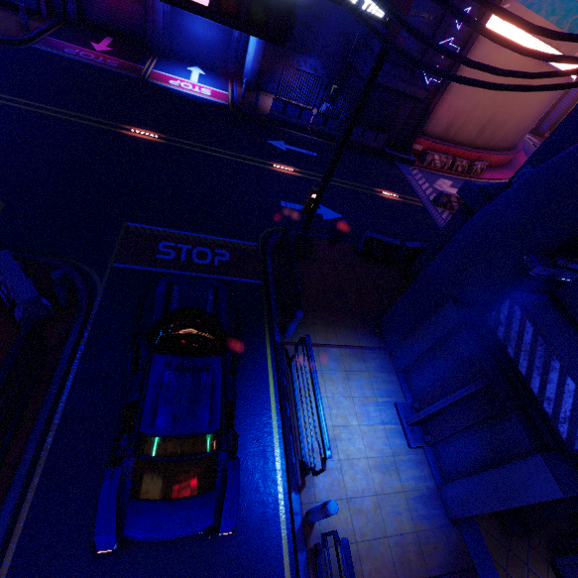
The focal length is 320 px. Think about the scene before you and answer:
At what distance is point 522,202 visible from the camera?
20.7 ft

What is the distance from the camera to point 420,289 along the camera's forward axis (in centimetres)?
845

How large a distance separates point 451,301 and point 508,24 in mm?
21232

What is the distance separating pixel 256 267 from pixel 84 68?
570 inches

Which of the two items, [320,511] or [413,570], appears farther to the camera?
[413,570]

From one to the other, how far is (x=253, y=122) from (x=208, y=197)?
8397 millimetres

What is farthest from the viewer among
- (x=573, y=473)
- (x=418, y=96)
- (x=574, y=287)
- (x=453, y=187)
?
(x=453, y=187)

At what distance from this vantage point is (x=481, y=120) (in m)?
22.6

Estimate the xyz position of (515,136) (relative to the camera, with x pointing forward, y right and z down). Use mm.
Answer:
(26680, 19745, -13381)

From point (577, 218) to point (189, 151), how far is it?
527 inches

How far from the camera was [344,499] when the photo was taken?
6.63 meters

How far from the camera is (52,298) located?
24.3 ft

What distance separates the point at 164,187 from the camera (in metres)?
11.5

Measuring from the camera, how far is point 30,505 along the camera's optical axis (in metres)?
5.35

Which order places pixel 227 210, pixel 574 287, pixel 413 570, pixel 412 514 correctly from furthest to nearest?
1. pixel 227 210
2. pixel 412 514
3. pixel 413 570
4. pixel 574 287

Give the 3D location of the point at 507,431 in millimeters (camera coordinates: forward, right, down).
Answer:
(6106, 4205, 2734)

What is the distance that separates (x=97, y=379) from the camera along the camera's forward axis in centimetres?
683

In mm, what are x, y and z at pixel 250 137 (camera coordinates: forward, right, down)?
(16407, -2019, -7993)

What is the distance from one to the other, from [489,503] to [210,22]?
2684cm

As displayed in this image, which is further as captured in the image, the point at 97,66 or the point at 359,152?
the point at 359,152

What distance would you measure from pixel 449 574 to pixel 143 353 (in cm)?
731

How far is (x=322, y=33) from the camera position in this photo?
18935mm
